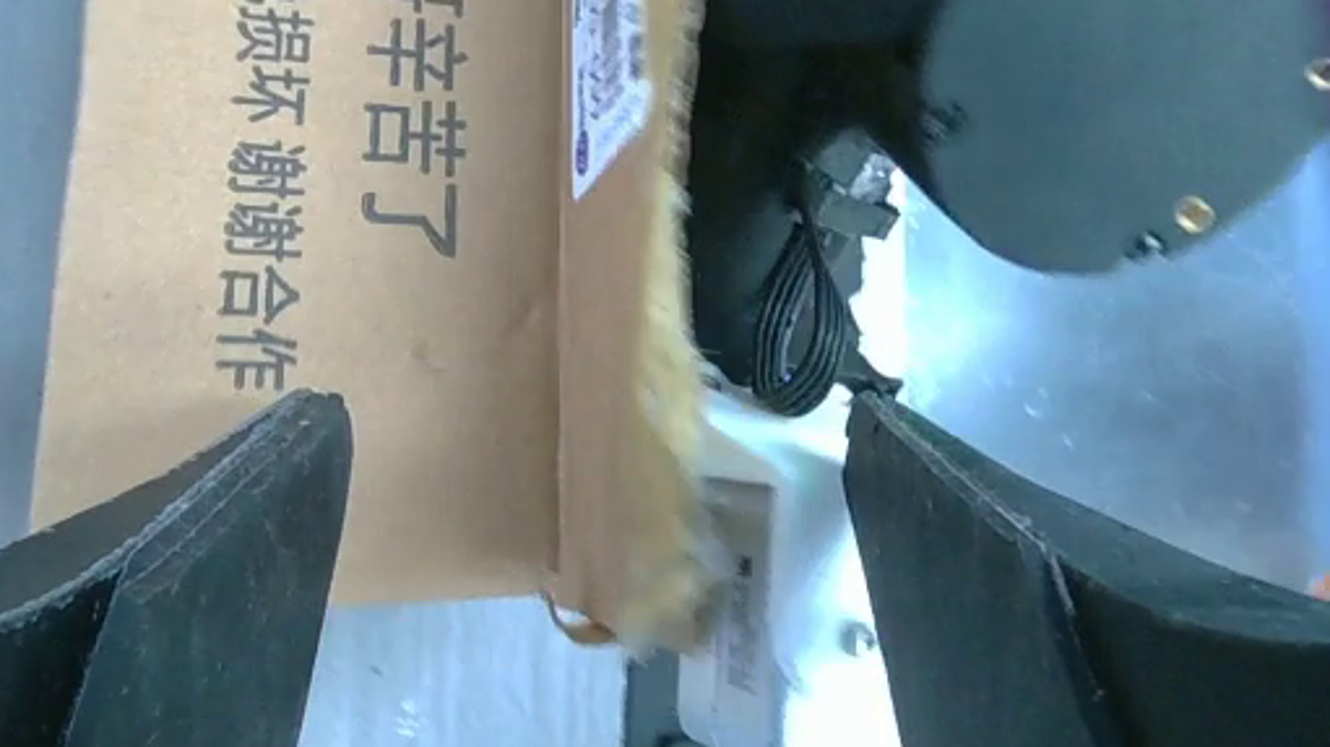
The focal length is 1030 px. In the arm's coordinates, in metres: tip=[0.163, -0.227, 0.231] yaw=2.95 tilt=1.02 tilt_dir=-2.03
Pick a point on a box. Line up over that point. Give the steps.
Box: at (331, 191)
Going straight down, the gripper lands at: (348, 400)
Error right in the image ~ -0.030 m
Error up in the image ~ 0.041 m
Image right, in the arm's axes = (cos(yaw), sin(yaw)) = (cos(2.95), sin(2.95)) = (-0.982, 0.190)
Image up, in the arm's axes = (-sin(yaw), cos(yaw)) = (-0.190, -0.982)
Move = error right * image right + error up * image up = -0.030 * (-0.982, 0.190) + 0.041 * (-0.190, -0.982) = (0.022, -0.046) m
Goal = tip + move = (0.163, -0.227) + (0.022, -0.046) = (0.185, -0.273) m
Length of the move = sqrt(0.022**2 + (-0.046)**2) = 0.051 m
Already lined up (within 0.02 m)? 0.051 >= 0.02, so no
